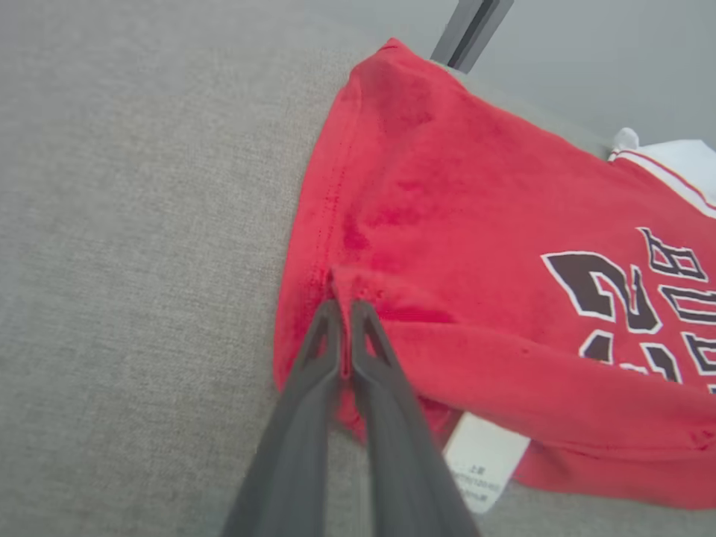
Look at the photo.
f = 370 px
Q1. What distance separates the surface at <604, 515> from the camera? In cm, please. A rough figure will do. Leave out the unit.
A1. 15

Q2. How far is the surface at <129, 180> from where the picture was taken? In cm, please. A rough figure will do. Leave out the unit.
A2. 14

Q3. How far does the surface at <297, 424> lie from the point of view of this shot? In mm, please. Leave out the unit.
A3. 65

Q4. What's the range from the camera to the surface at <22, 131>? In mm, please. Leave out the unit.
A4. 139

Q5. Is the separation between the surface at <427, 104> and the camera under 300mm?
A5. Yes

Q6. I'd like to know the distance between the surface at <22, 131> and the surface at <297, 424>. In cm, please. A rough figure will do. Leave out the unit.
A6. 17

